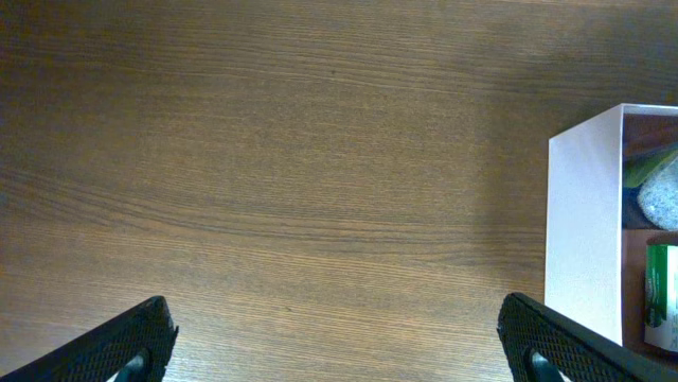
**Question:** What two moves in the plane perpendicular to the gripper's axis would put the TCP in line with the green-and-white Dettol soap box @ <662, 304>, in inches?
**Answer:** Go 11.0 in to the right and 5.7 in down.

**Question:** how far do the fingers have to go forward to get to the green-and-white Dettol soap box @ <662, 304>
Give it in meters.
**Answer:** 0.153 m in the pointing direction.

